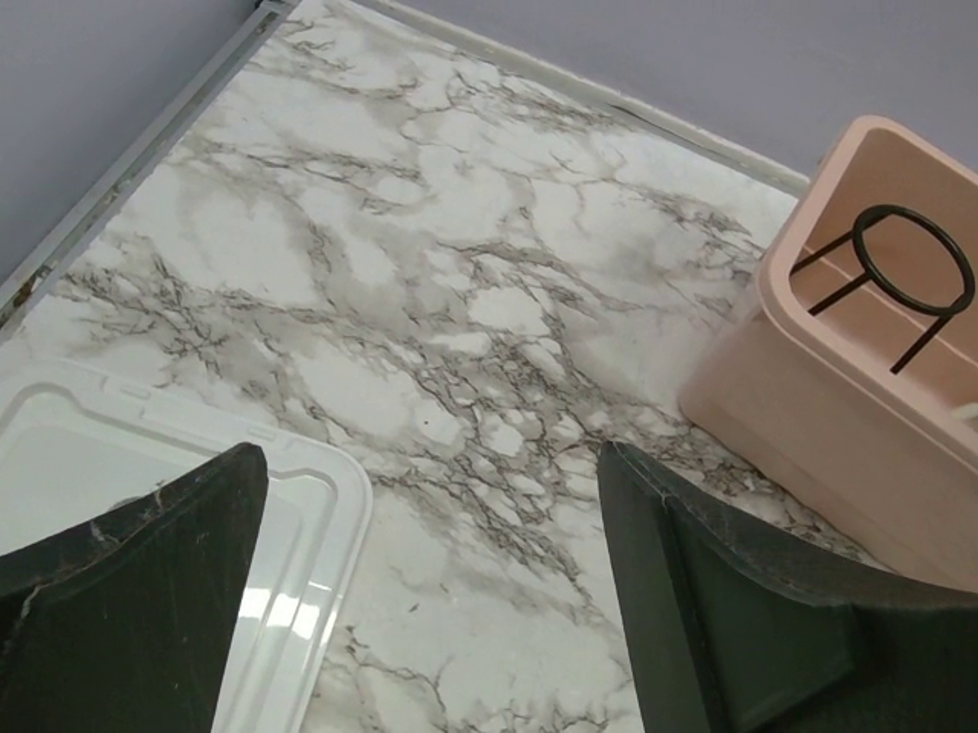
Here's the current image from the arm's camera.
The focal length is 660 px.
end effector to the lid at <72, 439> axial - 4.6 inches.
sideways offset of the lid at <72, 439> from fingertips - 7.9 inches left.
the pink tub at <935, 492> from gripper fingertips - 13.2 inches.
